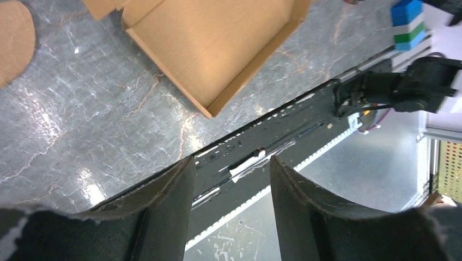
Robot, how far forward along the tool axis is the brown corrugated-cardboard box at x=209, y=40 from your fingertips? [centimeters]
about 20.0 cm
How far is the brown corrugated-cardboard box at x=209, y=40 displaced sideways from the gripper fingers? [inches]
left: 1.1 in
